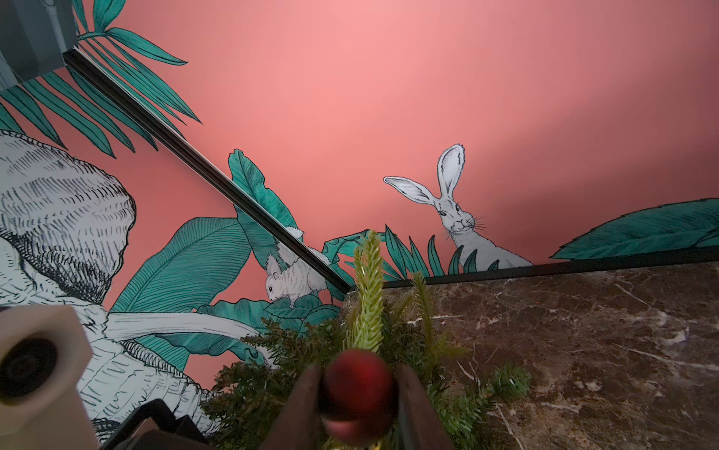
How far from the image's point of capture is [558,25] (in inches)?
10.61

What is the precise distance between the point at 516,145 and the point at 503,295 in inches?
10.62

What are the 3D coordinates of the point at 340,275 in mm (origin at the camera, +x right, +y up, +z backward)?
(-55, -153, -926)

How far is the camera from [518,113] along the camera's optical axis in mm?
341

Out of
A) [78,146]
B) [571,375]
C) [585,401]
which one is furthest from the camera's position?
[78,146]

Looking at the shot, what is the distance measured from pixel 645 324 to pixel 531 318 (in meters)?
0.132

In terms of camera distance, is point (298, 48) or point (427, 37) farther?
point (298, 48)

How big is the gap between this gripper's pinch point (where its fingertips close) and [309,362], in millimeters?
129

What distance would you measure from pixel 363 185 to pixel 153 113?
61.2cm

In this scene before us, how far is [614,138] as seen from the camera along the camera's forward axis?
31.5cm

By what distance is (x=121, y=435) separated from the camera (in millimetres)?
134

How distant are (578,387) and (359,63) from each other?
529mm

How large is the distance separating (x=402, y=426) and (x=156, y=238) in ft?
2.494

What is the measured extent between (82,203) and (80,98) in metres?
0.243

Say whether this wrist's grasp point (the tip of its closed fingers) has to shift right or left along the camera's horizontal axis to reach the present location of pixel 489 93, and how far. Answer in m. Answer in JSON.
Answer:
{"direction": "right", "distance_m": 0.180}

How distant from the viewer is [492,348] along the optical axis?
449 millimetres

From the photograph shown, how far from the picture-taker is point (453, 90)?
0.355m

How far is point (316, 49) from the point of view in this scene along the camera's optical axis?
39.2cm

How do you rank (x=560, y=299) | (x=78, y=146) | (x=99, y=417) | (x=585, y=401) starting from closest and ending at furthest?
1. (x=585, y=401)
2. (x=560, y=299)
3. (x=99, y=417)
4. (x=78, y=146)

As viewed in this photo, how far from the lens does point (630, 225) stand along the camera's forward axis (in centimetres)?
37.4

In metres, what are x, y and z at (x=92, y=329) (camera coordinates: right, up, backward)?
(-0.560, -0.194, -0.533)

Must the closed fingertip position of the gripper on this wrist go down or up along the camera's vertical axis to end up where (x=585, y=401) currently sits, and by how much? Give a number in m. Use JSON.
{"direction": "down", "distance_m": 0.157}

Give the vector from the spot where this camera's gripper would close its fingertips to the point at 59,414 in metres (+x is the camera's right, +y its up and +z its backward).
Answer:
(-0.122, -0.019, -0.007)

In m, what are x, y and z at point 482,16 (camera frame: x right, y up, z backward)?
(0.146, 0.231, -0.290)

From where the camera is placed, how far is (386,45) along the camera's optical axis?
35.1 centimetres

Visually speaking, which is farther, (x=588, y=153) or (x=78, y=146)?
(x=78, y=146)
